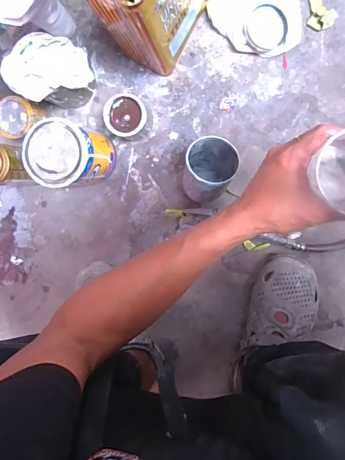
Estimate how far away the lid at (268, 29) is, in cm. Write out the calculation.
Opposite edges: (265, 3), (265, 54)
Physical size ≈ 8.8 cm
Size in pixels = 54 − 3 = 51 px
Focal length ≈ 310 px
Depth = focal length × physical size / size in pixels = 310 × 8.8 / 51 = 53.5 cm
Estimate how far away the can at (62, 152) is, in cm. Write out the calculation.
Opposite edges: (20, 154), (115, 154)
Physical size ≈ 16.7 cm
Size in pixels = 115 − 20 = 95 px
Depth = focal length × physical size / size in pixels = 310 × 16.7 / 95 = 54.5 cm
